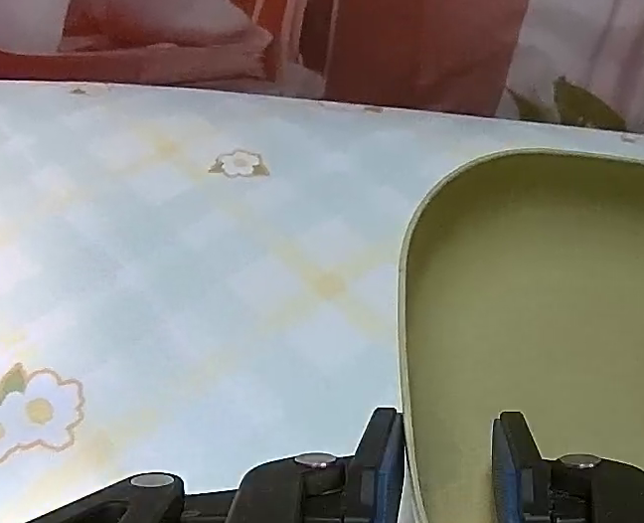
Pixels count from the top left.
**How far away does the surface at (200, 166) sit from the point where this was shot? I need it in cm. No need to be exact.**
34 cm

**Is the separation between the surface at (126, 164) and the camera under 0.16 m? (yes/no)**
No

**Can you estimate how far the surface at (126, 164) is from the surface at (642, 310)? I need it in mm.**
237 mm

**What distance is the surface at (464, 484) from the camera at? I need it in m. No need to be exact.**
0.16 m

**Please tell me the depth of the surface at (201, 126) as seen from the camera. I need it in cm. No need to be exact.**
36 cm

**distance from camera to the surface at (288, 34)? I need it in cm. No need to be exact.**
44 cm

